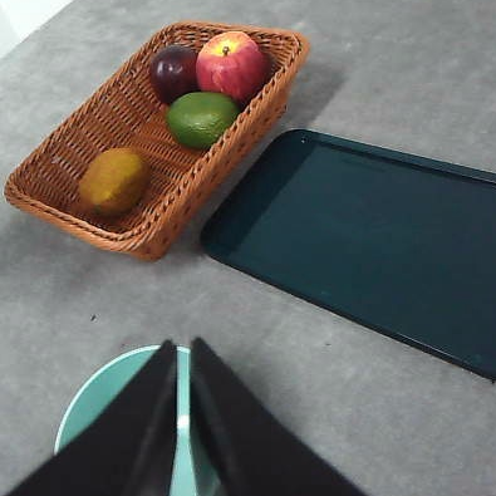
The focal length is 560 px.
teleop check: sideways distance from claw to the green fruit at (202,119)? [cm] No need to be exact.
right by 2
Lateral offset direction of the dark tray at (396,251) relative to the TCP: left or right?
right
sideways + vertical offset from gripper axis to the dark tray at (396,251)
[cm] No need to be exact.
right by 16, down by 10
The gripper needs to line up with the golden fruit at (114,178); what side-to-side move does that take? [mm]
left by 60
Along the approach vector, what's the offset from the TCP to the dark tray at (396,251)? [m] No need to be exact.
0.29
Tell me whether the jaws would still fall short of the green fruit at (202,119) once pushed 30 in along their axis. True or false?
false
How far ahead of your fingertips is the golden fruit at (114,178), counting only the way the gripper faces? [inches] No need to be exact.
15
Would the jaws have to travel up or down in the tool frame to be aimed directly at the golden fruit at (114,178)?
down
